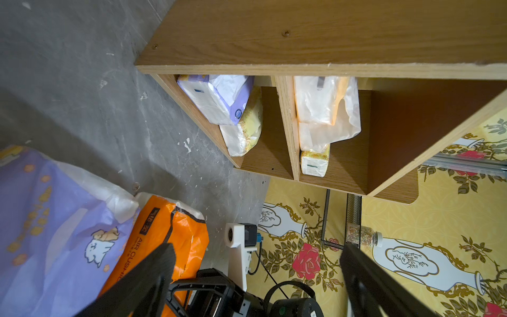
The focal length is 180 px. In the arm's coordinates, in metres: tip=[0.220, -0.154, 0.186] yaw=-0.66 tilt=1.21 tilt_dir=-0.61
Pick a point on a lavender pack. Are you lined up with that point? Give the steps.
Lavender pack: pixel (54, 219)
Going straight down, the gripper lands at: (92, 195)
Gap right in the image ≈ -0.026 m
Gap up in the image ≈ 0.000 m
Image right, in the arm's axes = (cos(yaw), sin(yaw)) = (cos(-0.66), sin(-0.66)) = (0.790, -0.613)
Image up, in the arm's axes = (-sin(yaw), cos(yaw)) = (0.613, 0.790)
Move = gap right × image right + gap up × image up = -0.026 × (0.790, -0.613) + 0.000 × (0.613, 0.790) = (-0.021, 0.016) m
Target = tip + move = (0.220, -0.154) + (-0.021, 0.016) = (0.199, -0.138) m
Distance to move = √((-0.021)² + 0.016²) = 0.026 m
Lined up (within 0.02 m)? 0.026 ≥ 0.02, so no
